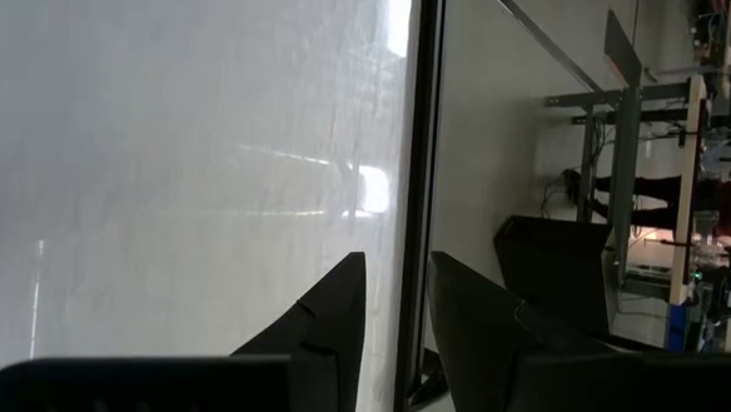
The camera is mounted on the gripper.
Prompt: Tell me by how much the surface at [613, 183] is farther from the camera than the surface at [357, 329]. Reply in plain English.
Response: Something like 237.1 centimetres.

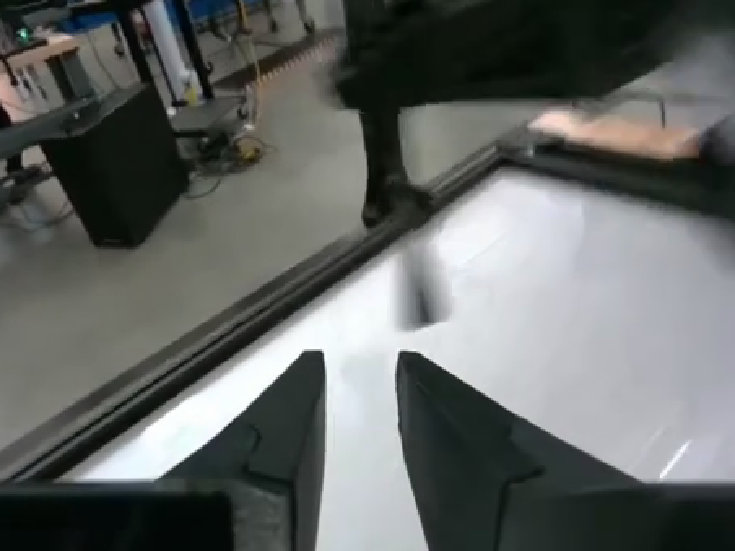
Prompt: Tell me by how much the surface at [142, 18] is farther from the camera than the surface at [140, 197]. Reply in plain English.
Response: Something like 80.5 centimetres.

